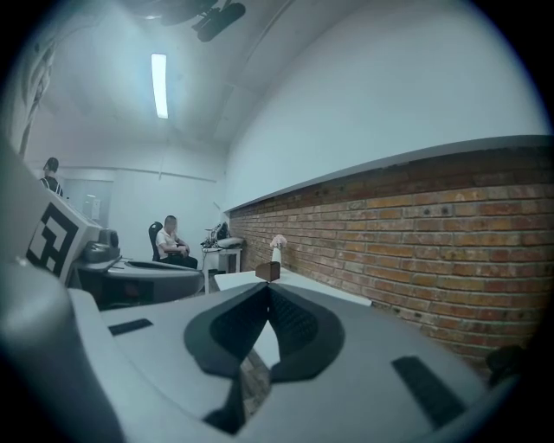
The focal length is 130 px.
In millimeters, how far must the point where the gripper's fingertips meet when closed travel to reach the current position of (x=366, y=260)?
716

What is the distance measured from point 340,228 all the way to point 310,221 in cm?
24.8

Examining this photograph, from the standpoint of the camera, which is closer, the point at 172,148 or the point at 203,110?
the point at 203,110

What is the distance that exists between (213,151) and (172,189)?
1.220 m

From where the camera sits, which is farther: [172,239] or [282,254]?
[172,239]

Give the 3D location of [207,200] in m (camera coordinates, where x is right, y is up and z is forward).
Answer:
(-1.348, 0.419, 2.554)

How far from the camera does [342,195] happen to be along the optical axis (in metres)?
0.741

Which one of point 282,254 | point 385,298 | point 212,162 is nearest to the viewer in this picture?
point 385,298

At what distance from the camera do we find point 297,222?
1.060m

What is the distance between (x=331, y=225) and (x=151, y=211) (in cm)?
292.0

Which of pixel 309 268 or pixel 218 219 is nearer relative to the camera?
pixel 309 268

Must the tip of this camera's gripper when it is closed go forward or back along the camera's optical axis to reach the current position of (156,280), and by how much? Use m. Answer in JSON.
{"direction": "back", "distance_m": 0.018}

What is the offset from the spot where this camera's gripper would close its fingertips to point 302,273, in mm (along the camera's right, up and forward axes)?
(241, -360, 850)

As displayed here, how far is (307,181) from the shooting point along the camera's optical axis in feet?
2.675

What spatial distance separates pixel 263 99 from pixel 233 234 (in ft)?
7.451

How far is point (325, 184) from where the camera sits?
84.4 cm

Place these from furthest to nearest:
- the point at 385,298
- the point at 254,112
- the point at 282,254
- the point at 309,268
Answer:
the point at 254,112
the point at 282,254
the point at 309,268
the point at 385,298

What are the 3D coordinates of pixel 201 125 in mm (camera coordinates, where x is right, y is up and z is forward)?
(-1419, 1915, 2099)

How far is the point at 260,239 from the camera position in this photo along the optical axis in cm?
154.6

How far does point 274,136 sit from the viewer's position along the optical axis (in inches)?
45.53

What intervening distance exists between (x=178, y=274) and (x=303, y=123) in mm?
1114

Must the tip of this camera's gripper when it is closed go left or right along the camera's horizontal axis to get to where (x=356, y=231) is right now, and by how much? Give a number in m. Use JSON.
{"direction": "right", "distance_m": 0.475}

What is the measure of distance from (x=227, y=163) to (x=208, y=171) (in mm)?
478

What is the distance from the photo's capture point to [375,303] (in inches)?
19.82

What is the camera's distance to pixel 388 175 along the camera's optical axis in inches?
20.21

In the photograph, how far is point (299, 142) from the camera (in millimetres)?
864

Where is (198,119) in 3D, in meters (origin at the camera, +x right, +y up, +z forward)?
(-1.402, 1.925, 1.947)
